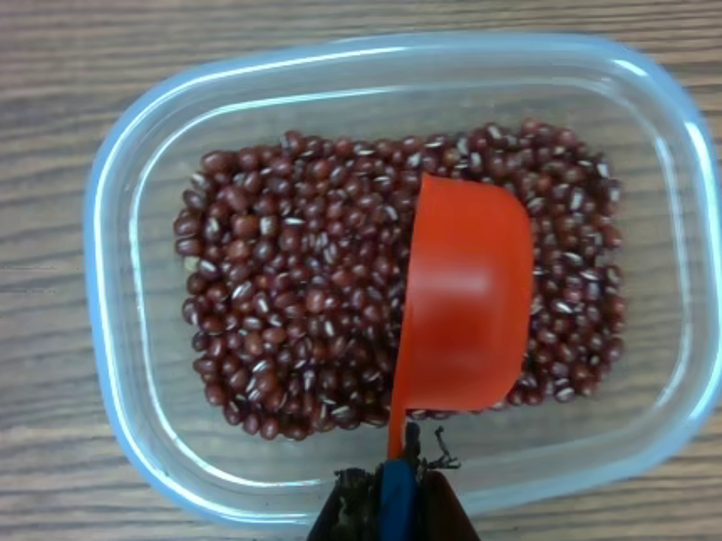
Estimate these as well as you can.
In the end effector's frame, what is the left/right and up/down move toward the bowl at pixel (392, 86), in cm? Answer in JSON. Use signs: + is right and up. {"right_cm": -0.7, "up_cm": 5.9}
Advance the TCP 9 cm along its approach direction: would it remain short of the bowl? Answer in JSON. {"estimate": true}
